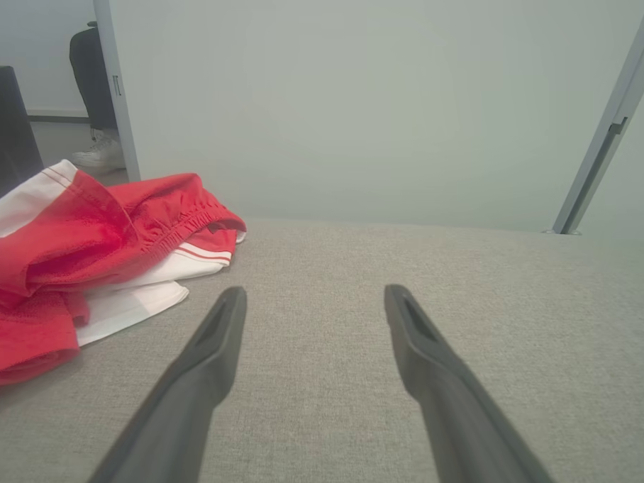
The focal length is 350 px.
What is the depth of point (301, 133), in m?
0.705
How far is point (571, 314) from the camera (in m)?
0.325
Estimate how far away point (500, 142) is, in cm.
72.0
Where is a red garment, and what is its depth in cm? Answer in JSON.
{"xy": [70, 236], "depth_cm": 23.6}
